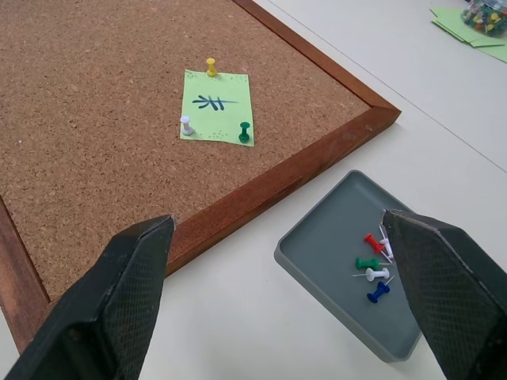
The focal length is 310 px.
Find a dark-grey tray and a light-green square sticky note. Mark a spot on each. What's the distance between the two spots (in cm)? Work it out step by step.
Dark-grey tray: pixel (319, 251), depth ≈ 19.3 cm
Light-green square sticky note: pixel (217, 104), depth ≈ 23.8 cm
Difference in the image plane ≈ 12.4 cm
Depth difference = 23.8 - 19.3 = 4.5 cm
Straight-line distance = sqrt(difference in the image plane^2 + depth difference^2) = sqrt(12.4^2 + 4.5^2) = 13.2 cm
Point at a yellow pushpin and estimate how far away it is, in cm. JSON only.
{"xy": [211, 71], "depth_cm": 25.4}
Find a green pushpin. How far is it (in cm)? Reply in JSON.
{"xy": [243, 138], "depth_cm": 21.9}
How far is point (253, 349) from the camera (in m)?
0.161
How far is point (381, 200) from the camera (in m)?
0.218
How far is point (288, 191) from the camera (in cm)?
21.1
